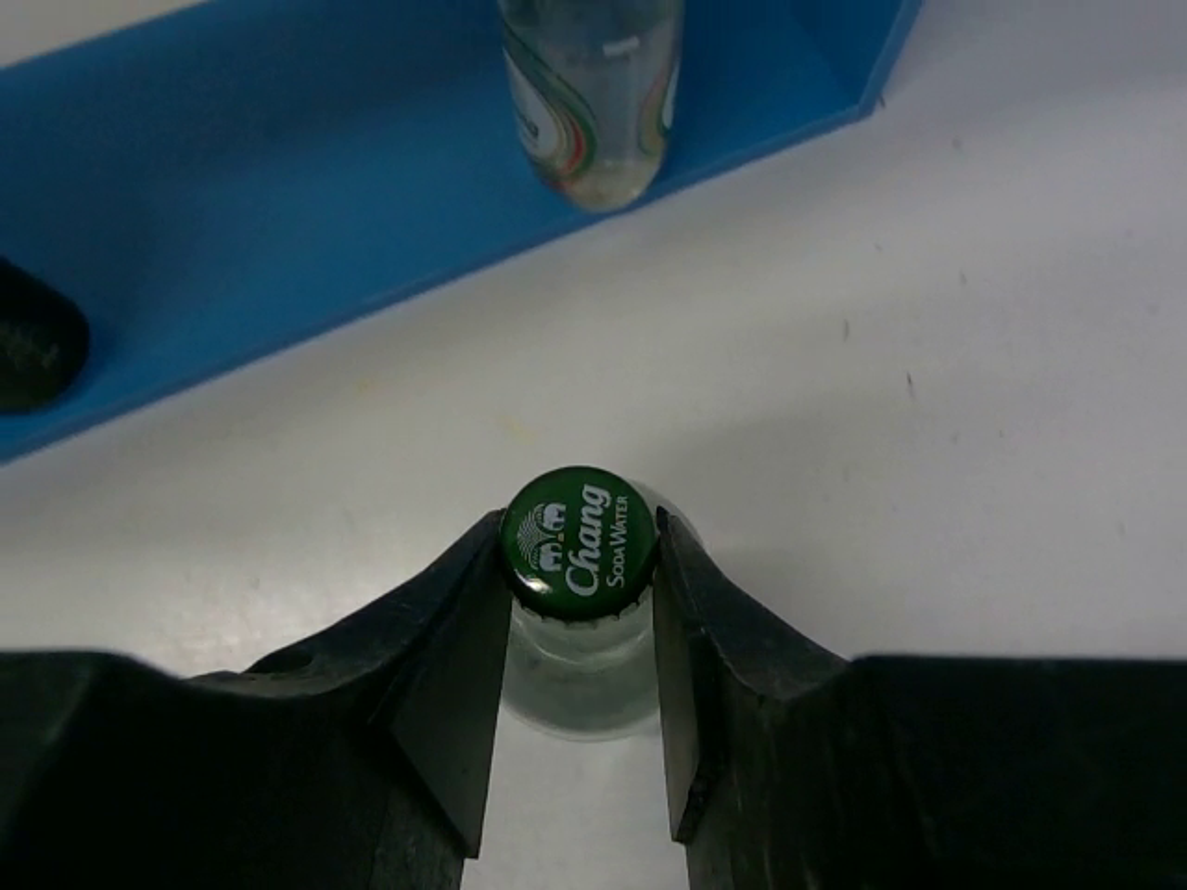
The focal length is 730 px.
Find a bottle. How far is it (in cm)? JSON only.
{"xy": [590, 63], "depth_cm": 24.6}
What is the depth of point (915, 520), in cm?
30.0
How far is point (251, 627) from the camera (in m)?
0.284
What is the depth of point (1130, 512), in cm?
30.2
